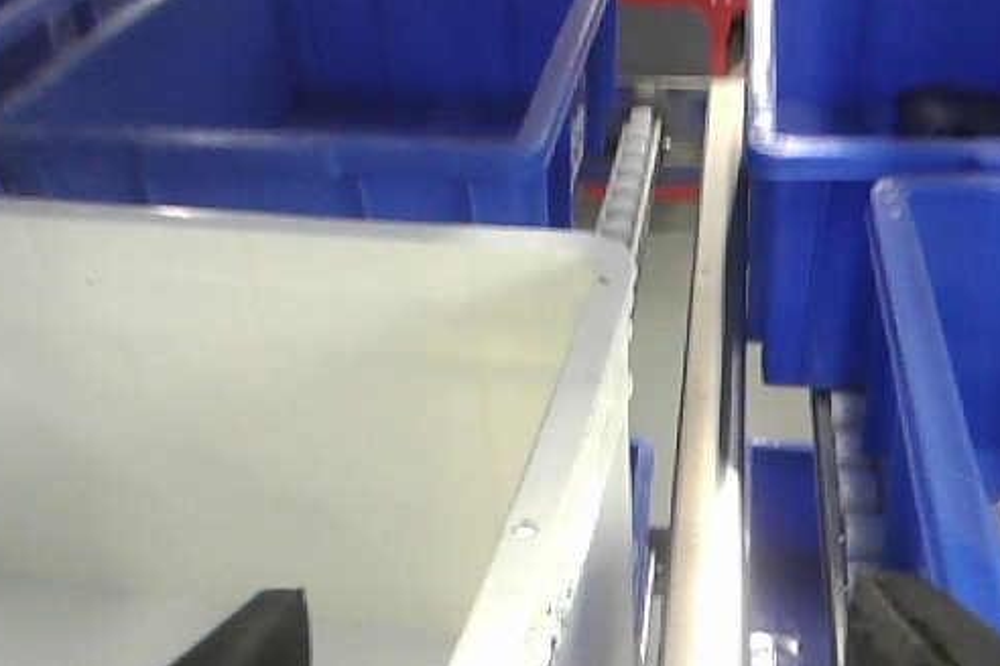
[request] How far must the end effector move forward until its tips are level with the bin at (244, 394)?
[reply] 0.298 metres
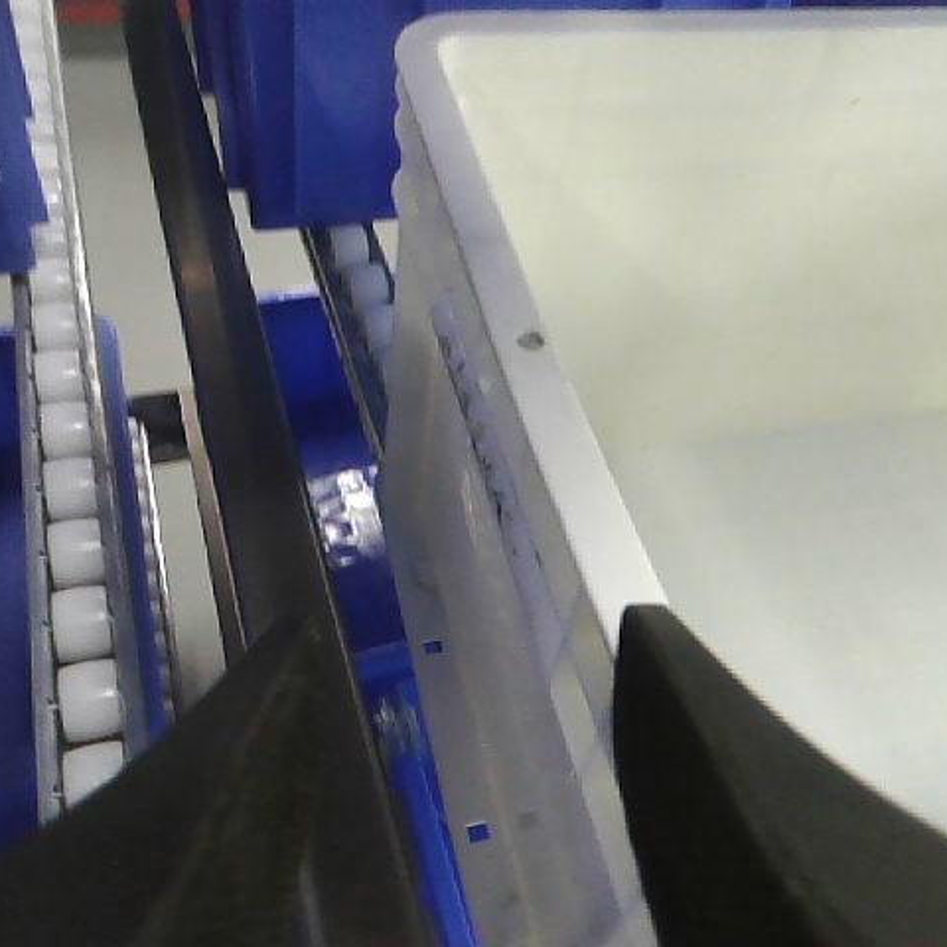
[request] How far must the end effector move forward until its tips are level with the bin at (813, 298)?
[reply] 0.327 metres
